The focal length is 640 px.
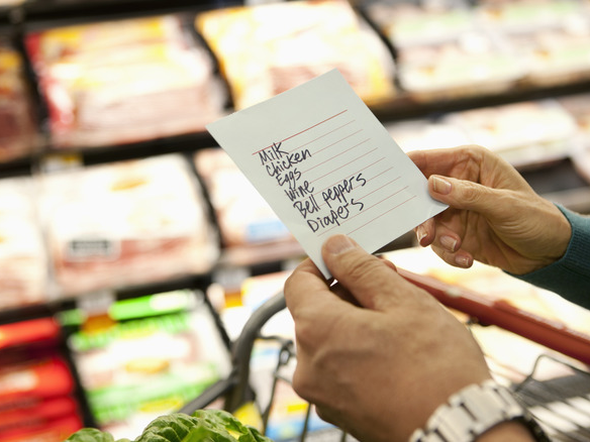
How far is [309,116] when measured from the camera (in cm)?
88

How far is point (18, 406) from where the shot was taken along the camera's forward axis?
6.83 ft

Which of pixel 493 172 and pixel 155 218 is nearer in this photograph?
pixel 493 172

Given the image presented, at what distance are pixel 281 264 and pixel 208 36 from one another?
87cm

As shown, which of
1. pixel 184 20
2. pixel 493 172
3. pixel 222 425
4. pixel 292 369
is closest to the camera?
pixel 222 425

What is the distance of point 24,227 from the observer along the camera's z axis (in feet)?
6.79

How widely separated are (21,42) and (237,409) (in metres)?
1.67

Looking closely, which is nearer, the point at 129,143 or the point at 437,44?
the point at 129,143

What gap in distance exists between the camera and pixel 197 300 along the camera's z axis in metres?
2.17

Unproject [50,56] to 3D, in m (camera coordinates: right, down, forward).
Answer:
(-0.83, -0.56, 2.16)

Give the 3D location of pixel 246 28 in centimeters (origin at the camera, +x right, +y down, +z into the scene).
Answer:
(-17, -69, 229)

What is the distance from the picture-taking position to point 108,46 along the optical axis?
2.26 metres

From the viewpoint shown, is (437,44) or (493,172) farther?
(437,44)

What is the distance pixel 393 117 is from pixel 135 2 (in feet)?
3.07

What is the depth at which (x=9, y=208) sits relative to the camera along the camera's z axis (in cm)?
209

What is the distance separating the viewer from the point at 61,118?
2028 millimetres

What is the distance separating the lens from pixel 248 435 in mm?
786

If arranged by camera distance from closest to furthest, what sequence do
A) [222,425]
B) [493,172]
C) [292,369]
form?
[222,425], [493,172], [292,369]

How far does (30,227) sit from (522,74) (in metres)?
1.74

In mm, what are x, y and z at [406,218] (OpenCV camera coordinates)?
(156, -4, 901)

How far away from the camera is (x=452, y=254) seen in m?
1.15

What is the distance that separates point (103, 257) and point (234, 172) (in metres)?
0.54

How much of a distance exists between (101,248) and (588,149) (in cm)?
181
